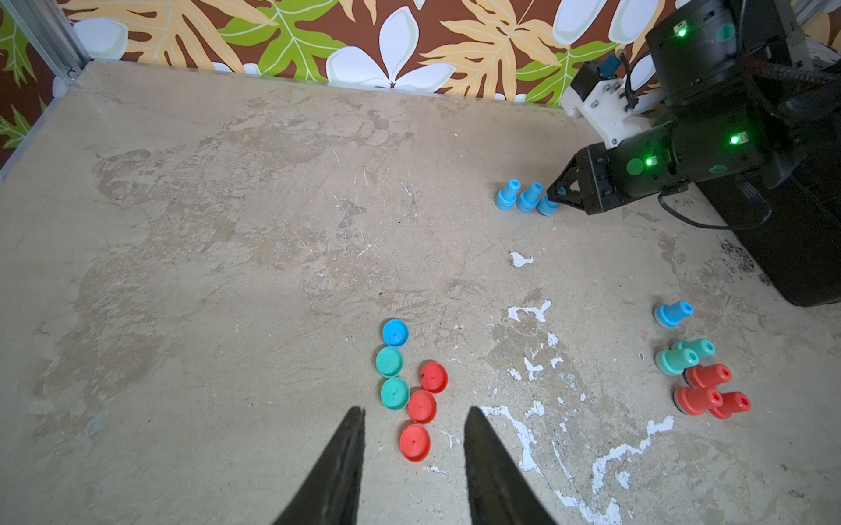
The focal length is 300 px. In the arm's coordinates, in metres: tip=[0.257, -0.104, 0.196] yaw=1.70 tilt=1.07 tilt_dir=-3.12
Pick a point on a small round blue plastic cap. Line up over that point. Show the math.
Small round blue plastic cap: pixel (395, 330)
Going straight down, the gripper lands at: (373, 452)
Gap right in the picture ≈ 0.014 m
Gap up in the picture ≈ 0.097 m
Picture right, in the arm's axes = (cos(yaw), sin(yaw)) = (cos(1.70), sin(1.70)) = (-0.129, 0.992)
Picture up, in the arm's axes = (-sin(yaw), cos(yaw)) = (-0.992, -0.129)
Move = gap right × picture right + gap up × picture up = 0.014 × (-0.129, 0.992) + 0.097 × (-0.992, -0.129) = (-0.098, 0.001) m
Goal = tip + move = (0.257, -0.104) + (-0.098, 0.001) = (0.159, -0.103) m
Length of the move = √((-0.098)² + 0.001²) = 0.098 m
Lined up to begin with (within 0.02 m)? 0.098 ≥ 0.02, so no
